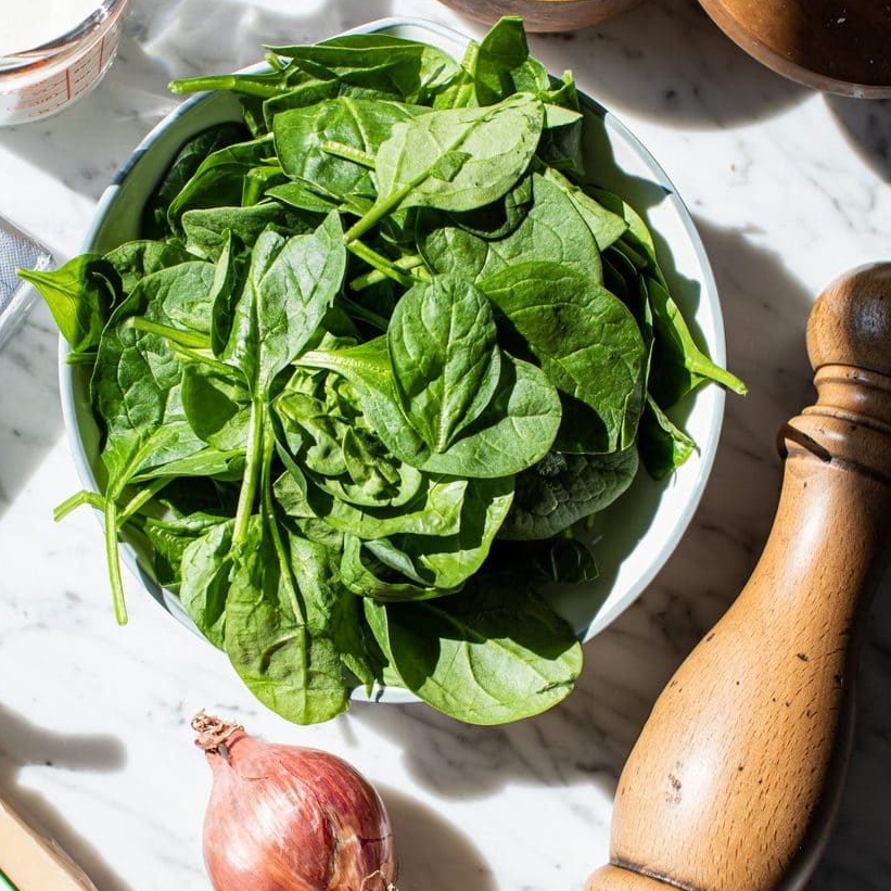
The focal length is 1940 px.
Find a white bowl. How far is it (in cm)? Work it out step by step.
Position in the image: (685, 269)
Edge pixels: (100, 199), (715, 434)
Span in pixels = √((715 - 100)² + (434 - 199)²) = 658 px
True span ≈ 21.1 cm
Distance = focal length × true span / span in pixels = 1940 × 21.1 / 658 = 62.2 cm
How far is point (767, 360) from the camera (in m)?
0.703
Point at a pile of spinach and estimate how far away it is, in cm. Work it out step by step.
Position in the image: (380, 372)
Edge pixels: (335, 713), (405, 42)
Span in pixels = √((405 - 335)² + (713 - 42)²) = 675 px
True span ≈ 20.6 cm
Distance = focal length × true span / span in pixels = 1940 × 20.6 / 675 = 59.2 cm
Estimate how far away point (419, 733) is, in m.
0.709
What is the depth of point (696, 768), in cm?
61.6
